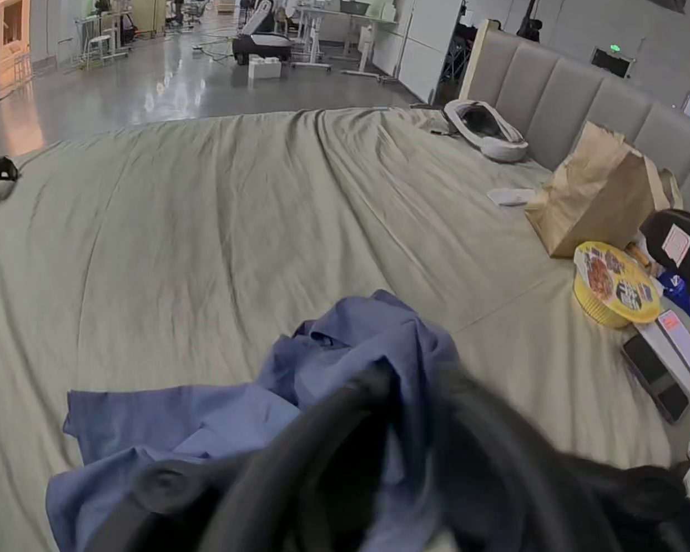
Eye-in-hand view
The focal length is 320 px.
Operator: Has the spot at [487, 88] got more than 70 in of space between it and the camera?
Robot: no
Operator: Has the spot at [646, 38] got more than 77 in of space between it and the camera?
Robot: yes
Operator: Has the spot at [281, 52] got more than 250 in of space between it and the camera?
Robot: no
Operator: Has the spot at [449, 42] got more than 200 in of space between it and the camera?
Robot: no
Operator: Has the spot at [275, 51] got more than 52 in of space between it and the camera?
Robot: yes
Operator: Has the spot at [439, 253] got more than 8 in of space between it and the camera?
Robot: yes
